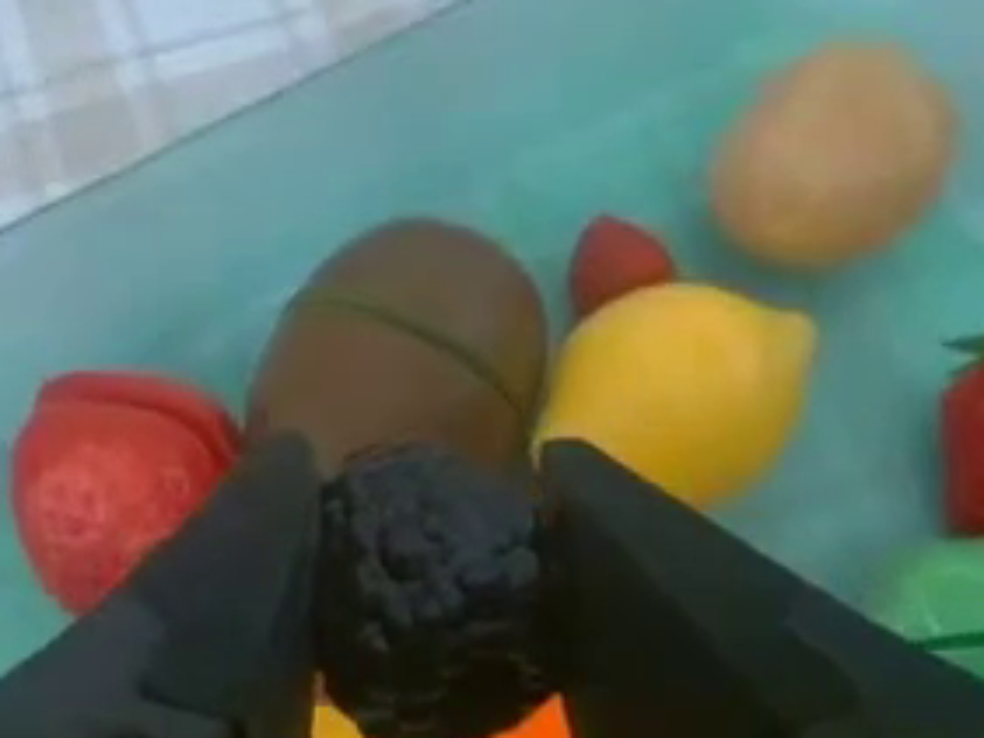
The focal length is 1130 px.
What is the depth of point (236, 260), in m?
0.225
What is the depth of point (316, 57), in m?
0.287
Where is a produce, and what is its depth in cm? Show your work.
Position in the image: (831, 159)
Opposite edges: (744, 250), (922, 72)
Apparent span = sqrt((922 - 744)^2 + (250 - 72)^2) = 252 px
Actual span: about 4.9 cm
Depth = focal length * actual span / apparent span = 1130 * 4.9 / 252 = 22.0 cm
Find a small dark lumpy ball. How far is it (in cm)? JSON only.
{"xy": [435, 575], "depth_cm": 9.4}
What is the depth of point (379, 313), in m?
0.206
